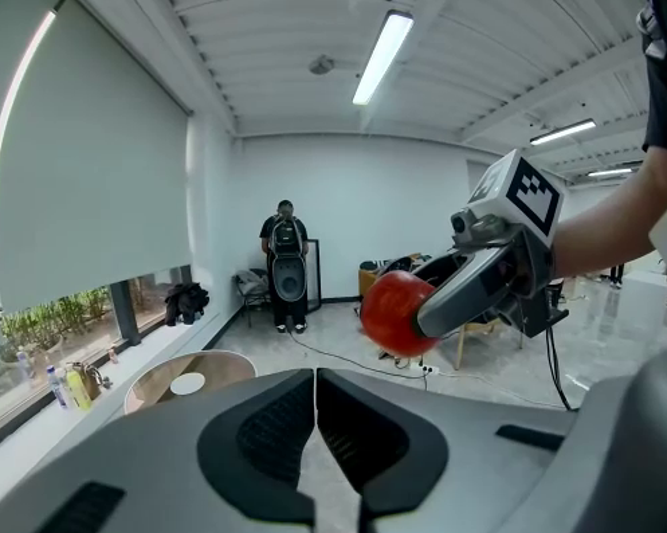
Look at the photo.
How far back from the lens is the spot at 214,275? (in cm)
I'd estimate 216.6 cm.
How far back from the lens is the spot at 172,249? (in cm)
I'd estimate 162.8 cm.
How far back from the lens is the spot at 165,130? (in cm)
I'd estimate 139.4 cm.
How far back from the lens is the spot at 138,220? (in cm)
I'd estimate 116.6 cm.
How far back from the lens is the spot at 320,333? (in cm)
I'd estimate 237.3 cm.
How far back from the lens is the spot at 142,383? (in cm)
I'd estimate 67.1 cm.
